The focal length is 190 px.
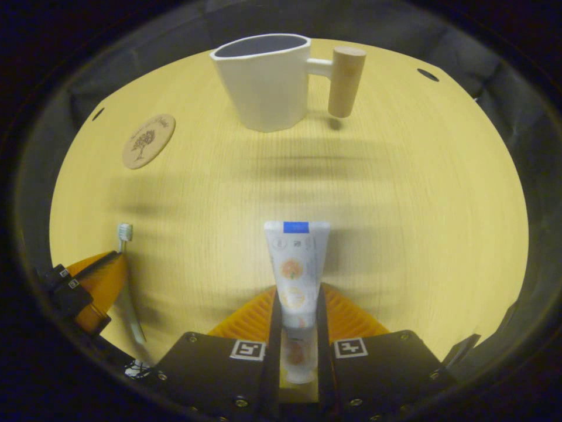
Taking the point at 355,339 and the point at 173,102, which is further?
the point at 173,102

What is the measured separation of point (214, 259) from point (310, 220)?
90 millimetres

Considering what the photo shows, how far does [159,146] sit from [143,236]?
0.386ft

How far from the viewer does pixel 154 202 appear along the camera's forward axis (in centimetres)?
16.7

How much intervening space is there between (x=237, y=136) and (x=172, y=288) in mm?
181

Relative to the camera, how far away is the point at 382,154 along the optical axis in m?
0.16

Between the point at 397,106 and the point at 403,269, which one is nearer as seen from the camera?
the point at 403,269

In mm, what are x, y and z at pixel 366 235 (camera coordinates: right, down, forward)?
(71, 23, 143)

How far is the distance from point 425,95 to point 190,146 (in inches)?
13.36

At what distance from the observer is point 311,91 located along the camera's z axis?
0.18m

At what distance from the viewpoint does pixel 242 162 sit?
0.545 ft

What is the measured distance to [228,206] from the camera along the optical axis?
15.9 cm

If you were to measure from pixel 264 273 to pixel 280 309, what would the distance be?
0.129 ft

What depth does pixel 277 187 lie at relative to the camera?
0.519ft

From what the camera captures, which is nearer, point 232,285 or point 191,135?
point 232,285

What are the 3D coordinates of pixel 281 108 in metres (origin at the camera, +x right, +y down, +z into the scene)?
(-0.002, -0.101, 0.141)

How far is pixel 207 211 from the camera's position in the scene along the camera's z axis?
15.9cm

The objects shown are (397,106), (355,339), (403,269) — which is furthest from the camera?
(397,106)

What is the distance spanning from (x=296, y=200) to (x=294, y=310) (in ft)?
0.32

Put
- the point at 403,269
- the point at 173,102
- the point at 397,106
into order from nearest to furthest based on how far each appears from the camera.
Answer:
the point at 403,269, the point at 397,106, the point at 173,102

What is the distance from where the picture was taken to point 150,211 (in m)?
0.17

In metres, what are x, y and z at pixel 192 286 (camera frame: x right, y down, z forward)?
(-0.083, 0.077, 0.146)

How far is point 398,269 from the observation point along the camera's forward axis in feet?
0.44
